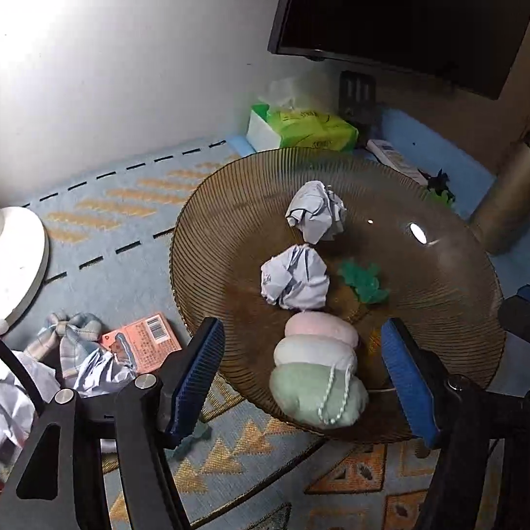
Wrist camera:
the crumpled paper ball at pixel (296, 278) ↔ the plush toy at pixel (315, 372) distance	8.3cm
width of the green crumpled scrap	5.5cm
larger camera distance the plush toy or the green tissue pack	The green tissue pack
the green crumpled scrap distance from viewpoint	27.0cm
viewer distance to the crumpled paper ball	22.1cm
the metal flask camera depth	30.7cm
